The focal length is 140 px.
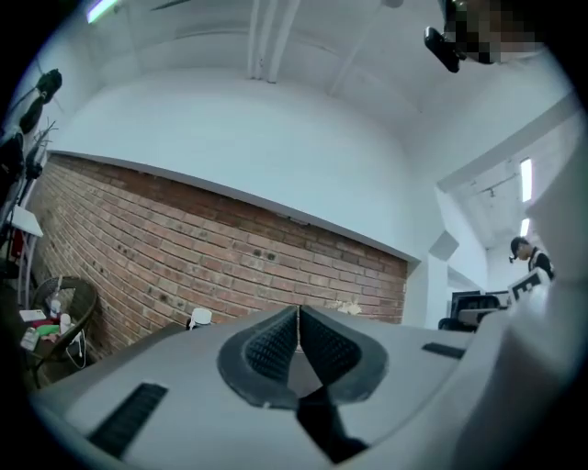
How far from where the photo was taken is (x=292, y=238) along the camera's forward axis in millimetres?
749

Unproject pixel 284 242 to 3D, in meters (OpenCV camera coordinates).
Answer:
(-0.062, 0.038, 0.729)

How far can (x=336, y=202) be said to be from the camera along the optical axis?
725 millimetres

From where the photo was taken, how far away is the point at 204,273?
0.574m

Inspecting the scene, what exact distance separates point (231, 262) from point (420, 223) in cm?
140.2

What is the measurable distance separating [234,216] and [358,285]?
824 millimetres

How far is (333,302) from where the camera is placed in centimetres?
71.0

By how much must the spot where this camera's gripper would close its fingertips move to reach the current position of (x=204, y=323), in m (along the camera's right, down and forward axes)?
(-0.325, 0.251, 0.269)

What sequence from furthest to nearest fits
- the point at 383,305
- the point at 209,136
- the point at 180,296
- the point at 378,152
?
1. the point at 378,152
2. the point at 383,305
3. the point at 209,136
4. the point at 180,296

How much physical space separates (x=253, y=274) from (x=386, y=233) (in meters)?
0.813

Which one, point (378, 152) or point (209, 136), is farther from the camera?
point (378, 152)

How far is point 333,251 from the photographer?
31.35 inches

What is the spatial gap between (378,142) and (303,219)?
4.099 ft

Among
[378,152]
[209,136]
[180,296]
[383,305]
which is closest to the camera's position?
[180,296]

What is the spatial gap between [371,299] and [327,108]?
1689 millimetres

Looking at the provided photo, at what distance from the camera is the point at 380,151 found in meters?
1.076

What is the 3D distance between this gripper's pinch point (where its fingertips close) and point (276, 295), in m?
0.593

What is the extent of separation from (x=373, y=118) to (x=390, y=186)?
4.133 feet

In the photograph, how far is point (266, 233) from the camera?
715 millimetres

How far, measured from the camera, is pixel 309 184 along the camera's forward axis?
2.308 ft

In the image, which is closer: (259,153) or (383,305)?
(259,153)

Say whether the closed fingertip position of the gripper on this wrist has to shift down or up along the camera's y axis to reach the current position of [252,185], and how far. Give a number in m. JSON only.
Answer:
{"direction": "up", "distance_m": 0.288}

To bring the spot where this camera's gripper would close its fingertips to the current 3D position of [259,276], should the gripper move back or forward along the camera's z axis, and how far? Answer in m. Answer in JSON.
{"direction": "forward", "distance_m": 0.536}

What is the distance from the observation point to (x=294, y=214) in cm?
69.0

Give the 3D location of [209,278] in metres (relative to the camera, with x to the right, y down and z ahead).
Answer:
(-0.409, 0.202, 0.574)

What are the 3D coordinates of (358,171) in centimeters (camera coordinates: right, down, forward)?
(43.6, -45.0, 86.3)

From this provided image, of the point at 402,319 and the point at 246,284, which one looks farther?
the point at 402,319
